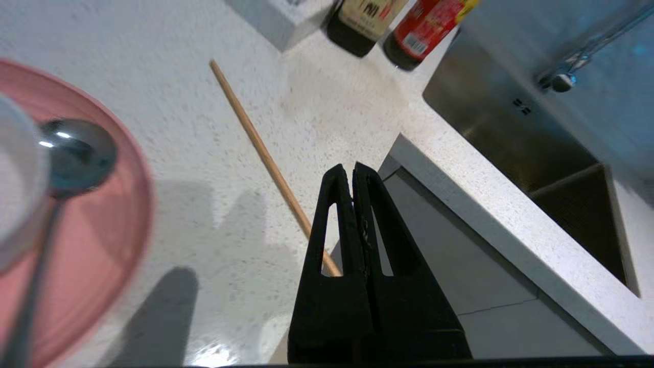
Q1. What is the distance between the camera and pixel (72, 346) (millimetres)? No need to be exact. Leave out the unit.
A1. 181

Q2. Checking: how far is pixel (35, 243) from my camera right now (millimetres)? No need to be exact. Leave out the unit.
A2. 190

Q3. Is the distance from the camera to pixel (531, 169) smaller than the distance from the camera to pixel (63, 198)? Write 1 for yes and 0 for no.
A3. 0

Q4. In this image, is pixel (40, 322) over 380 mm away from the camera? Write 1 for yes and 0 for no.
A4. 0

